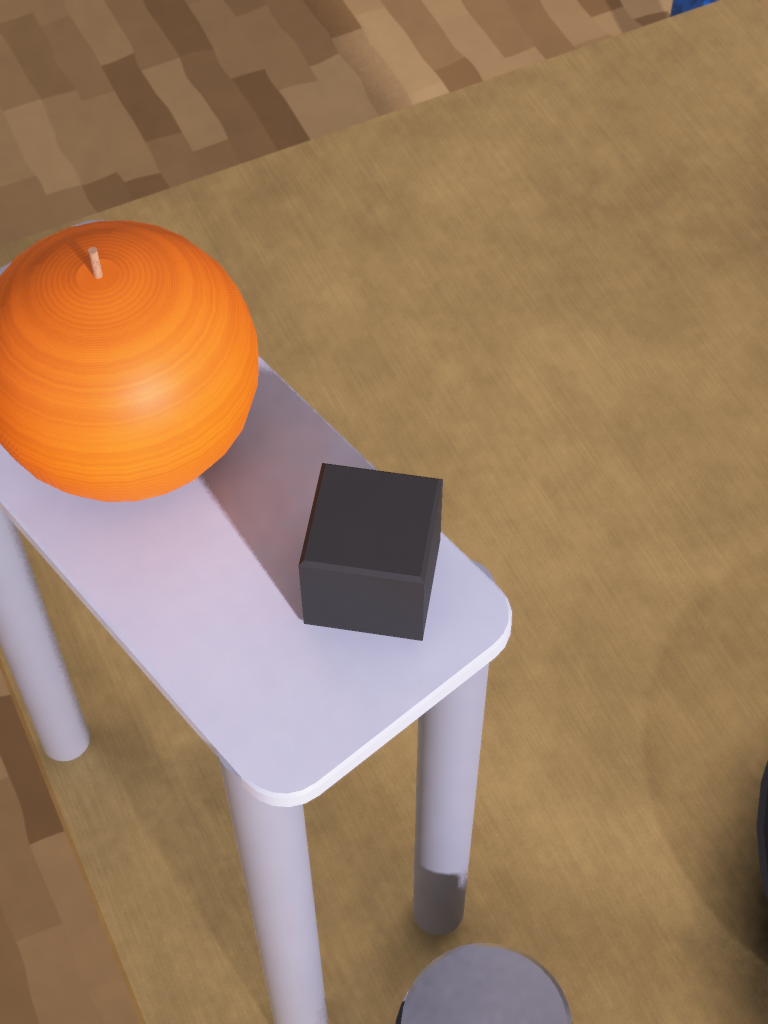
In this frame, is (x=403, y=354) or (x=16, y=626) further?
(x=403, y=354)

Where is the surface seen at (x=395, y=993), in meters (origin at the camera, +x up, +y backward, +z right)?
(-0.204, -0.707, 0.005)

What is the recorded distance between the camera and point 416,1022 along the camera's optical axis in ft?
1.970

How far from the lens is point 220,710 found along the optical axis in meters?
0.473

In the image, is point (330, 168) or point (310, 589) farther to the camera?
point (330, 168)

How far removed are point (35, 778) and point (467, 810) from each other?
1078mm

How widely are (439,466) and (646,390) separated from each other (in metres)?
0.121

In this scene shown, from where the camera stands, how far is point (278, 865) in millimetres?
518

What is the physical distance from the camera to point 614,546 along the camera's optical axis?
82.8 centimetres

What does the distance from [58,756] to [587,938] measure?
0.251m

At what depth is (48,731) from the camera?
0.740 meters

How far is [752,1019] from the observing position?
0.700 m

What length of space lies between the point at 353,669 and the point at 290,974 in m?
0.179

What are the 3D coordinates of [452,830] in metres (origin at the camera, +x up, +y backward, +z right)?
(-0.119, -0.623, 0.026)

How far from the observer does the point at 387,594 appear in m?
0.464

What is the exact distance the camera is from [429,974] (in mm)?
610

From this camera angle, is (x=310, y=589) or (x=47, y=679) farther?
(x=47, y=679)
